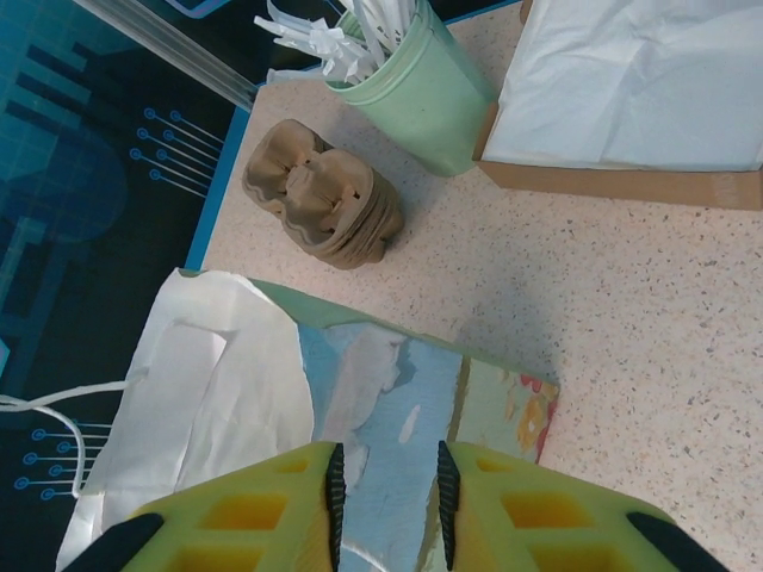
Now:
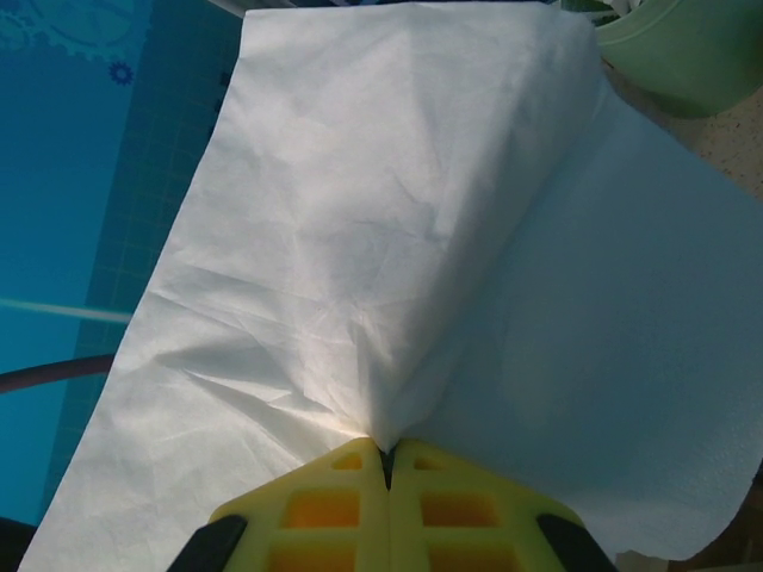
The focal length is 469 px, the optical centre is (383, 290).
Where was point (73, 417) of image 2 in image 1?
out of view
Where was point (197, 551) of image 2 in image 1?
on the gripper
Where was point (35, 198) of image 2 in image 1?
out of view
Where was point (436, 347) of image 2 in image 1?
out of view
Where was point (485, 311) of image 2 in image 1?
out of view
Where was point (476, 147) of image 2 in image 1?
out of view
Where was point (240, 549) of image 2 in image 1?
on the gripper
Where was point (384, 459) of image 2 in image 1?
on the gripper
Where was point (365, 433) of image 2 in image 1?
moved
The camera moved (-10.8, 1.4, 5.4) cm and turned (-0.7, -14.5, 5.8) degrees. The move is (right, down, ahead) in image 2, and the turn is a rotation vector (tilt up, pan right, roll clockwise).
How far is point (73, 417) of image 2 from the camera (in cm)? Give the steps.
Match in image 1: out of view, so can't triangulate
Depth by eye ≈ 57.5 cm
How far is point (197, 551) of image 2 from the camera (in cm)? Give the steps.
Match in image 1: it moves with the camera, so can't triangulate
Depth by eye ≈ 5.5 cm
